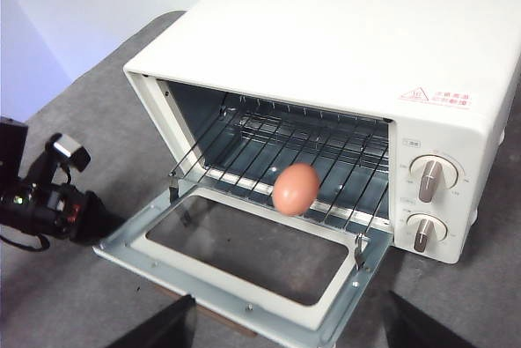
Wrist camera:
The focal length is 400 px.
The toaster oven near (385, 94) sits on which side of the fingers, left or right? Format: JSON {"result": "right"}
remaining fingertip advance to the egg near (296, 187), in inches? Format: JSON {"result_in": 9.9}
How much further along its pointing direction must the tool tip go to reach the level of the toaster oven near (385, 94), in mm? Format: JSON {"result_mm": 213}
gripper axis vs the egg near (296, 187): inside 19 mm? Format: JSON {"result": false}
